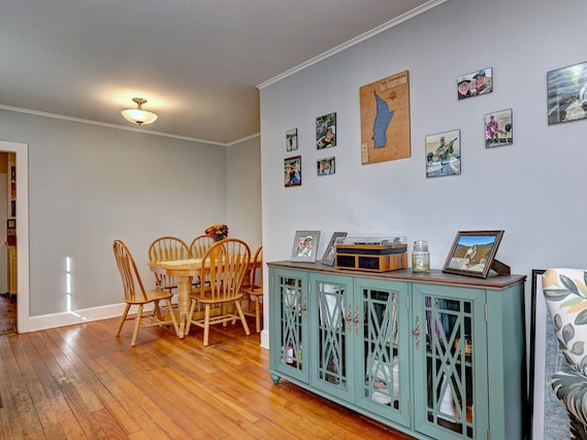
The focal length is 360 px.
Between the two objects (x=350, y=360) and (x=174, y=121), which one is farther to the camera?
(x=174, y=121)

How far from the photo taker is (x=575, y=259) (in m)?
1.60

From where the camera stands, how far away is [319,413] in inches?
83.0

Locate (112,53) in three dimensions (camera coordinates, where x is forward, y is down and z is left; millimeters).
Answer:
(2746, -1262, 1361)

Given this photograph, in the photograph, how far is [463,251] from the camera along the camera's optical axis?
180 cm

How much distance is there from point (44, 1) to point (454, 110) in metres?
2.44

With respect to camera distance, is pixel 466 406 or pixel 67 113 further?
pixel 67 113

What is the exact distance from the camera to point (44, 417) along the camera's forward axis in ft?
7.08

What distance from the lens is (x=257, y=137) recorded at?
5.16 m

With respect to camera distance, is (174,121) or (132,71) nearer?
(132,71)

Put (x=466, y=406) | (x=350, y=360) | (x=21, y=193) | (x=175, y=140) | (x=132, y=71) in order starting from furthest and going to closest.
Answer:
1. (x=175, y=140)
2. (x=21, y=193)
3. (x=132, y=71)
4. (x=350, y=360)
5. (x=466, y=406)

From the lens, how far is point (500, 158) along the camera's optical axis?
1830mm

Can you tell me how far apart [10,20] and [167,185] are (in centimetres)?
299

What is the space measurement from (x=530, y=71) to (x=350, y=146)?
45.6 inches

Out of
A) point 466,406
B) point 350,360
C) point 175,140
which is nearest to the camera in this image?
point 466,406

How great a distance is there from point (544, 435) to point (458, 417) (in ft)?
1.20

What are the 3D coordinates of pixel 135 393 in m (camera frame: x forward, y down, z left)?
(2.44, 1.16, 1.06)

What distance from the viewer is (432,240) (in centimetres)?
209

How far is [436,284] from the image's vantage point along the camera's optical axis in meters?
1.67

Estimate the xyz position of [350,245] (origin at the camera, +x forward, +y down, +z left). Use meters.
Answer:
(2.11, 0.15, -0.34)

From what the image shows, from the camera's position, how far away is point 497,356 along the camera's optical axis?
1480mm

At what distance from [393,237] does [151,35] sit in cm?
214

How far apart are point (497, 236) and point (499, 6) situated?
121 centimetres
